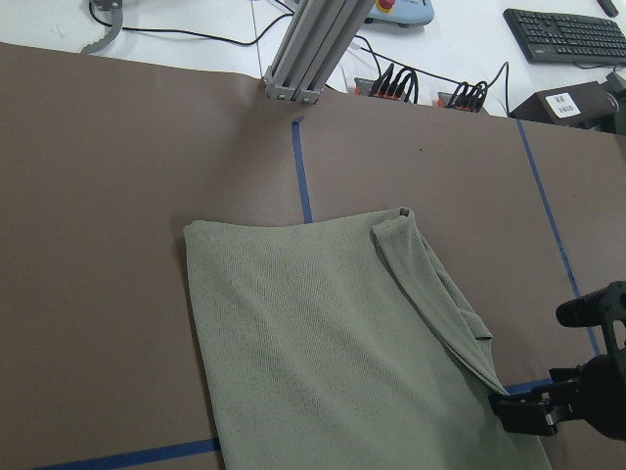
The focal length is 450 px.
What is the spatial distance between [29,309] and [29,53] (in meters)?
0.267

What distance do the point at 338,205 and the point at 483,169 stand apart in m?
0.257

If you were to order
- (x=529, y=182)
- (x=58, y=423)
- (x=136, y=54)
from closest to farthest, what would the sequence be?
1. (x=58, y=423)
2. (x=136, y=54)
3. (x=529, y=182)

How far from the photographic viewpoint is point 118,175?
450mm

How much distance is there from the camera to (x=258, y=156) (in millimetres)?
521

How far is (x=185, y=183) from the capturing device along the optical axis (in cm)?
47.4

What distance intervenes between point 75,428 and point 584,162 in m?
0.816

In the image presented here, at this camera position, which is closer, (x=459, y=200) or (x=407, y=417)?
(x=407, y=417)

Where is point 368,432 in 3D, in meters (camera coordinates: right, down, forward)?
(0.053, 0.189, 0.443)

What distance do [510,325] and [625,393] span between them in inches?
7.64

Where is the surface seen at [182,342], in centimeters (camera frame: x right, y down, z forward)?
(-11.9, 9.5, 41.3)

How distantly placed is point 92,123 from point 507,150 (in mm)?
575

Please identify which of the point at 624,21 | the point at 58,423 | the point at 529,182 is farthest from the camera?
the point at 624,21

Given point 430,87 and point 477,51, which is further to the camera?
point 477,51

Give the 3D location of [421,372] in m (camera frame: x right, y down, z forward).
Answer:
(0.116, 0.145, 0.490)

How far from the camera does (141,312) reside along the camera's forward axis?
1.343 ft

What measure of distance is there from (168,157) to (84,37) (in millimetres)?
276

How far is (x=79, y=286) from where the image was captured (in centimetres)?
39.8

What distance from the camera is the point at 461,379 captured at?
503 millimetres

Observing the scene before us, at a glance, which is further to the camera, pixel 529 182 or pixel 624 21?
pixel 624 21

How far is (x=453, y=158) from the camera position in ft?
2.123

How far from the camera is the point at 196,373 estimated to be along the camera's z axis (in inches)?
16.06

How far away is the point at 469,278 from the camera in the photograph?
57.5 cm
